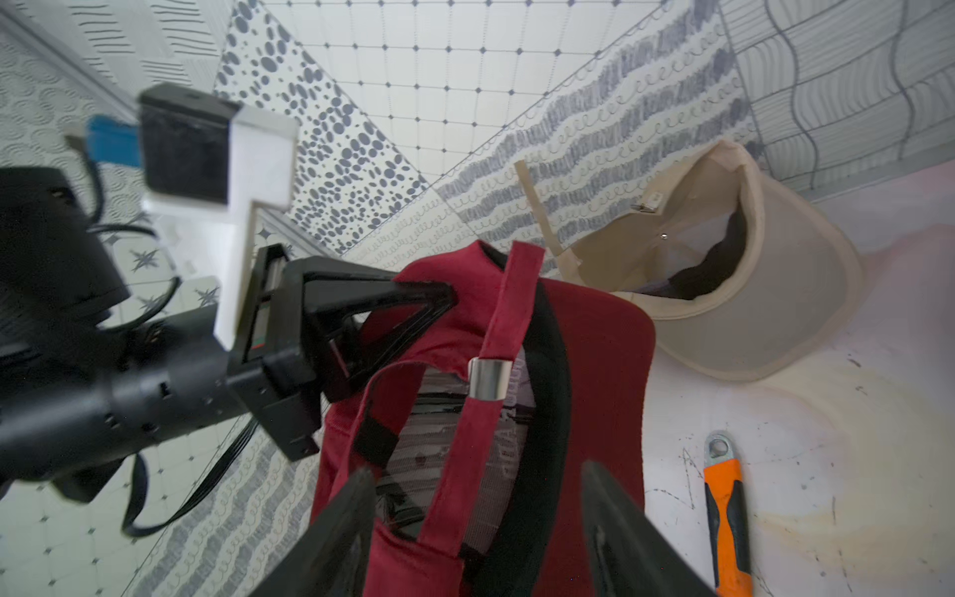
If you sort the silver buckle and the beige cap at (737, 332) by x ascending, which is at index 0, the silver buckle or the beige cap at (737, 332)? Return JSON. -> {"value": "the silver buckle"}
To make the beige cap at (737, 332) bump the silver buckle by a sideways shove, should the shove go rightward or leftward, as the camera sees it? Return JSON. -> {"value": "leftward"}
